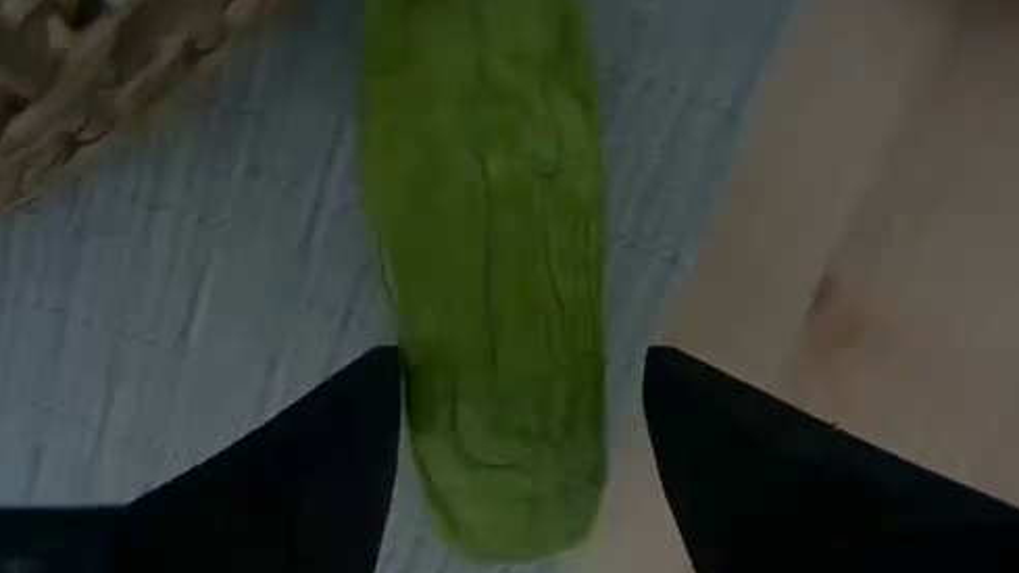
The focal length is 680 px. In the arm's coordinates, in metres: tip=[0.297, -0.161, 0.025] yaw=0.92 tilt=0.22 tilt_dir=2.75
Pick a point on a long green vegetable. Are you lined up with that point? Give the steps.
Long green vegetable: at (486, 257)
Going straight down, the gripper lands at: (531, 372)
Offset right in the picture ≈ -0.007 m
Offset up in the picture ≈ 0.020 m
Picture right, in the arm's axes = (cos(yaw), sin(yaw)) = (cos(0.92), sin(0.92)) = (0.606, 0.796)
Picture up, in the arm's axes = (-sin(yaw), cos(yaw)) = (-0.796, 0.606)
Move = offset right × picture right + offset up × picture up = -0.007 × (0.606, 0.796) + 0.020 × (-0.796, 0.606) = (-0.020, 0.007) m
Target = tip + move = (0.297, -0.161) + (-0.020, 0.007) = (0.277, -0.154) m
Distance to move = √((-0.020)² + 0.007²) = 0.021 m
Lined up (within 0.02 m)? 0.021 ≥ 0.02, so no
